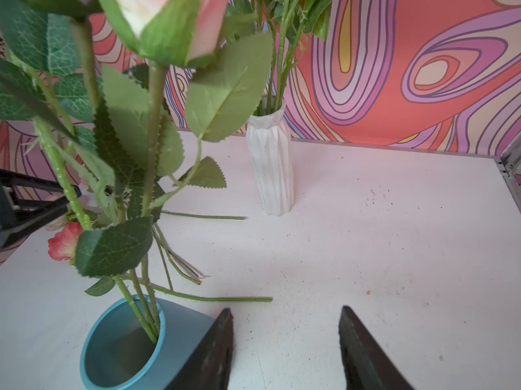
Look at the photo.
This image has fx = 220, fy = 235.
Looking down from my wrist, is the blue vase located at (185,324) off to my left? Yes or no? Yes
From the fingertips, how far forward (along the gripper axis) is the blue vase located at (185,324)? 8.5 centimetres
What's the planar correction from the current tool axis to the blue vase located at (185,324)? 10.5 centimetres to the left, 12.9 centimetres down
